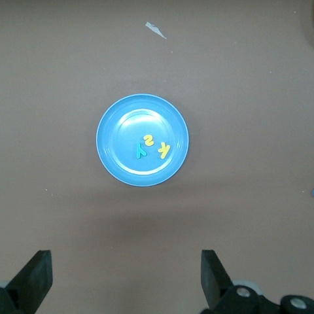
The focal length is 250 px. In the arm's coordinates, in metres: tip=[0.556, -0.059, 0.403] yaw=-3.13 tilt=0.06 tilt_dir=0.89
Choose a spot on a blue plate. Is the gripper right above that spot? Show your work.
Blue plate: at (125, 167)
Going straight down, the gripper lands at: (145, 163)
Error right in the picture: about -0.046 m
Error up in the picture: about -0.007 m
Picture right, in the arm's axes = (cos(yaw), sin(yaw)) = (cos(-3.13), sin(-3.13)) = (-1.000, -0.012)
Picture up, in the arm's axes = (-sin(yaw), cos(yaw)) = (0.012, -1.000)
Move = error right * picture right + error up * picture up = -0.046 * (-1.000, -0.012) + (-0.007) * (0.012, -1.000) = (0.046, 0.008) m
Target = tip + move = (0.556, -0.059) + (0.046, 0.008) = (0.602, -0.051) m
Length of the move = sqrt(0.046^2 + 0.008^2) = 0.047 m
Lined up (within 0.02 m)? 0.047 >= 0.02, so no
